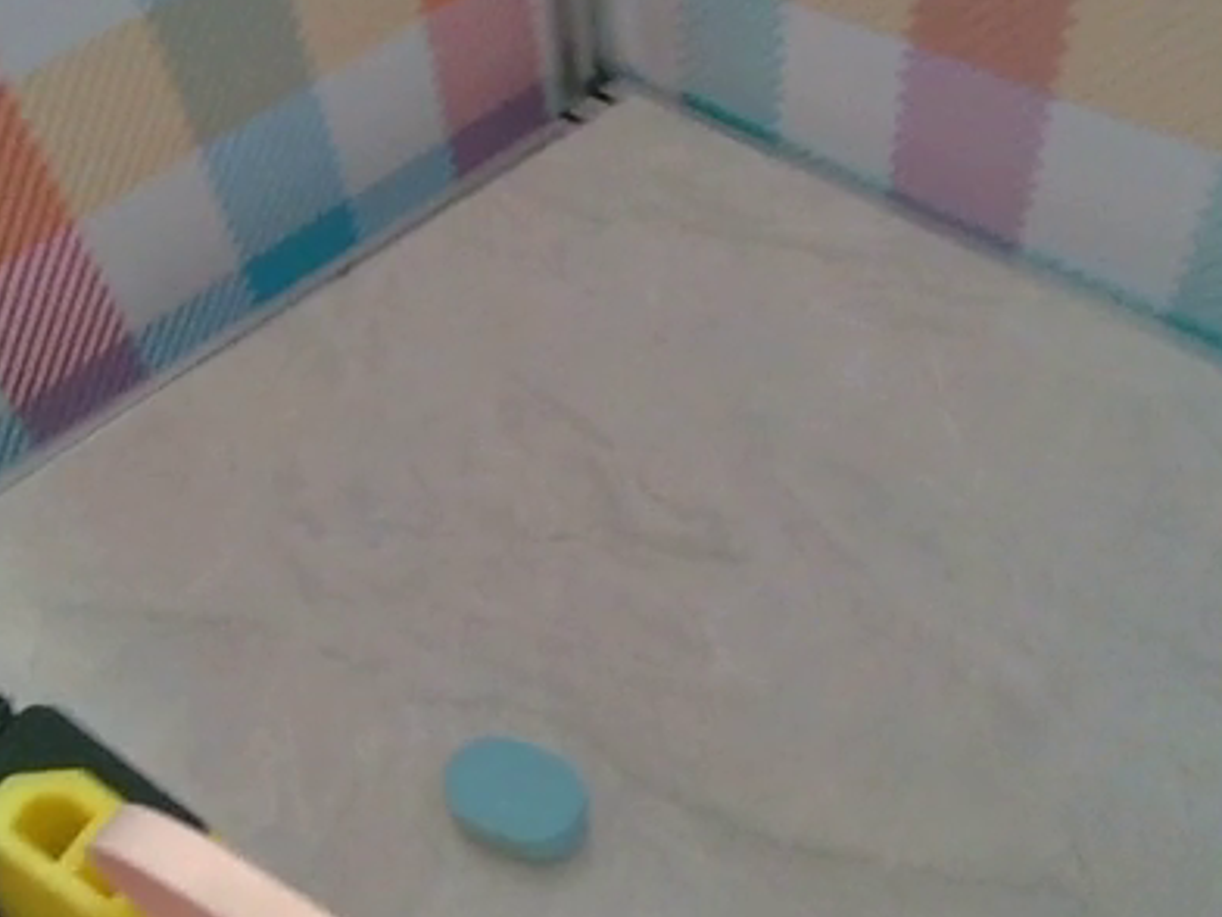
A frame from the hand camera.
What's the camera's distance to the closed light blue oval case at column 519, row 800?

48.5 centimeters or so.

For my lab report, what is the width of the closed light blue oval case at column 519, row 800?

Best guess: 5.6 centimeters.

